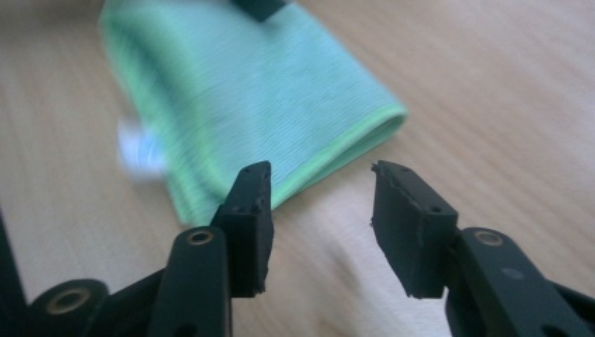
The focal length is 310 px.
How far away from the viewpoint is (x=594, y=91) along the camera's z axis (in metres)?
0.183

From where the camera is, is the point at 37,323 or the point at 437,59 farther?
the point at 437,59

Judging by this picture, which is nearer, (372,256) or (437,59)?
(372,256)

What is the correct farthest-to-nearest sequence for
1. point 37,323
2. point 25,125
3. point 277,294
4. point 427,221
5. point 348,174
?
point 25,125, point 348,174, point 277,294, point 427,221, point 37,323

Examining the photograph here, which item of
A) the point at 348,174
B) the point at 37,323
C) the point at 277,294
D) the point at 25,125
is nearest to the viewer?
the point at 37,323

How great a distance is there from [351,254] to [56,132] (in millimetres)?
190

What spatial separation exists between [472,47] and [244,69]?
0.157 metres

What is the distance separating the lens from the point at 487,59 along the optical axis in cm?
20.0

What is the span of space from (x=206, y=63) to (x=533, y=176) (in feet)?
0.590

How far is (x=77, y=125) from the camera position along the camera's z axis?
0.188 m

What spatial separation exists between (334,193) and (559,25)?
20.6 cm

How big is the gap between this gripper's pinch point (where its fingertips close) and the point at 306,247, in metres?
0.046

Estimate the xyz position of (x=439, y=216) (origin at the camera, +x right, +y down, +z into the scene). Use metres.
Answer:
(0.034, 0.011, 0.071)

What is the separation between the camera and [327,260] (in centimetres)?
14.4

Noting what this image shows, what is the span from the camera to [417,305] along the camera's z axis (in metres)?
0.133

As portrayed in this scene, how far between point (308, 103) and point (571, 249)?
14.2 centimetres

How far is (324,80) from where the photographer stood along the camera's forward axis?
0.528 feet

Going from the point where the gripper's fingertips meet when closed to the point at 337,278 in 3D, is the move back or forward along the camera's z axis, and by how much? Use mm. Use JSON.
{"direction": "forward", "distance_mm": 27}

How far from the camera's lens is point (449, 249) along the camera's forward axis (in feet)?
0.236

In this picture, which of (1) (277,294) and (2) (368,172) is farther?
(2) (368,172)

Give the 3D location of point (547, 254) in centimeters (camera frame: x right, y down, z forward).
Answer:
(11.7, 4.0, 14.0)

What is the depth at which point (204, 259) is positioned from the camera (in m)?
0.062

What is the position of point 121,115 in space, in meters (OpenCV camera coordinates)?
(-0.110, -0.034, 0.190)

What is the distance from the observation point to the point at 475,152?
167 mm

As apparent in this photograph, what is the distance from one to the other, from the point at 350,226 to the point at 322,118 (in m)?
0.055

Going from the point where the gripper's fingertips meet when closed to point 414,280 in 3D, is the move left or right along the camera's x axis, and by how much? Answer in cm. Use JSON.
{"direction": "right", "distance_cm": 2.1}

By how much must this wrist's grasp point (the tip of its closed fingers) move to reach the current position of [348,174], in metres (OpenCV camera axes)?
(0.019, -0.005, 0.052)
